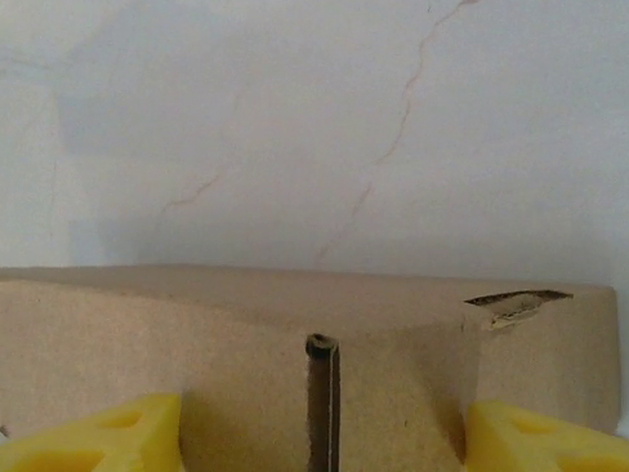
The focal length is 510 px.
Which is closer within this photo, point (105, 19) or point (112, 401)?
point (112, 401)

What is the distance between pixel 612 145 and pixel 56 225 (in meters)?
0.509

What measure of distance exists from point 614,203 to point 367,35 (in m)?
0.140

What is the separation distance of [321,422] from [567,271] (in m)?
0.157

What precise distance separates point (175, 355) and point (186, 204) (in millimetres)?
282

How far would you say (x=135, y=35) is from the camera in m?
0.403

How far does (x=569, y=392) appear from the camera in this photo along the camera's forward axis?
0.138 meters

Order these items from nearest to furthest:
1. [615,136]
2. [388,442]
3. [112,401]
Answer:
[388,442]
[112,401]
[615,136]

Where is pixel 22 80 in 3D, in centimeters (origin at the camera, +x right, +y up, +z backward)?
(-33.0, 17.6, -57.4)

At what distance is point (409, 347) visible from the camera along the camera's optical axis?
0.264 feet

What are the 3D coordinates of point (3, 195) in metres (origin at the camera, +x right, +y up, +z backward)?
(-0.389, 0.051, -0.634)

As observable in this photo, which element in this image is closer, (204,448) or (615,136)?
(204,448)

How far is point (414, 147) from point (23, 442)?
200 millimetres

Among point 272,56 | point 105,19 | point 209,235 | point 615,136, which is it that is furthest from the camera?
point 105,19

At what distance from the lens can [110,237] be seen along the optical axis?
0.443 m

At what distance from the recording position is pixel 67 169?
1.638 ft

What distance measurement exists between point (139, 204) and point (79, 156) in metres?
0.121

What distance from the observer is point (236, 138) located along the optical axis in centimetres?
32.3

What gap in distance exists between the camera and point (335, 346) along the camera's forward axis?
7.0 cm

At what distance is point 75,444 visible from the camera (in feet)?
0.235

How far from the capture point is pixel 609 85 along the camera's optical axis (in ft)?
0.594

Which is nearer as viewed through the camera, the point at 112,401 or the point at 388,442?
the point at 388,442

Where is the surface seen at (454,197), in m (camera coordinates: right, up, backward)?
(0.062, 0.017, -0.224)
